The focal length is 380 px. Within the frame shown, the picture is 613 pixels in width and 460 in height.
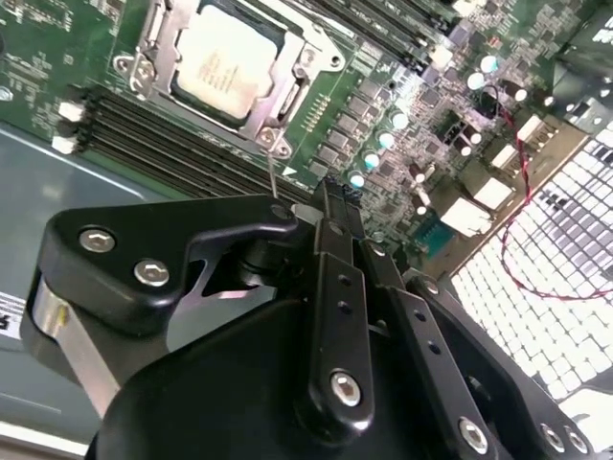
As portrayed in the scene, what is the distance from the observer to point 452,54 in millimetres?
173

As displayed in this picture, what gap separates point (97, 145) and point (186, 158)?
0.165 ft

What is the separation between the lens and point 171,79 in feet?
0.63

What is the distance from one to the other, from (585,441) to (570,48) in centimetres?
18.5

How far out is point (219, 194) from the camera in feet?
0.76

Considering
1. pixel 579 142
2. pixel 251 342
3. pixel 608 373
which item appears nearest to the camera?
pixel 251 342

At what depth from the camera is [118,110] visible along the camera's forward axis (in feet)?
0.67

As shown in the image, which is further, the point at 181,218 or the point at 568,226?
the point at 568,226

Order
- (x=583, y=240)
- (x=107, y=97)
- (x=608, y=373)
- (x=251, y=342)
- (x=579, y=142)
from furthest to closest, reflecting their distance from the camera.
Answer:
(x=107, y=97) > (x=579, y=142) > (x=583, y=240) > (x=608, y=373) > (x=251, y=342)

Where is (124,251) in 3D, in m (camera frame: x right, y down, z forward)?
(-0.035, 0.005, 0.073)

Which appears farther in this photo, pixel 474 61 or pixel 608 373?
pixel 474 61

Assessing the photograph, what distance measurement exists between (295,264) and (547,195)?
0.14 metres

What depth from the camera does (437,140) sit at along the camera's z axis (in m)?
0.21

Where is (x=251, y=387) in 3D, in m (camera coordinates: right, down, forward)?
(-0.009, 0.027, 0.063)

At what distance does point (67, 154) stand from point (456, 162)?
22.5 centimetres

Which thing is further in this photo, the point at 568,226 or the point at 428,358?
the point at 568,226

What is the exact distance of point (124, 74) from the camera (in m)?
0.20

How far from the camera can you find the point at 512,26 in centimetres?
18.2

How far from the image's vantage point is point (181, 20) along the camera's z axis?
0.579 feet

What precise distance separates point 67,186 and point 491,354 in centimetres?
21.2

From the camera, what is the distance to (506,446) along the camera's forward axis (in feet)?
0.26

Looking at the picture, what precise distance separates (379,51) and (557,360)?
6.22 inches

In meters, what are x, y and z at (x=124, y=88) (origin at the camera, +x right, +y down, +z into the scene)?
(-0.096, -0.074, 0.200)
